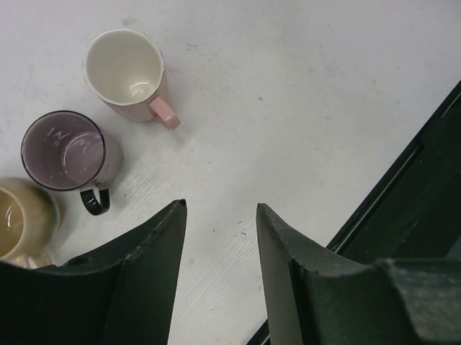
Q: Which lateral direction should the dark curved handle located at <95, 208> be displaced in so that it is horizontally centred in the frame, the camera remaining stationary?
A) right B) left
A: A
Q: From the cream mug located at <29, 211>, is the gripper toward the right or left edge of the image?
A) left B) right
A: B
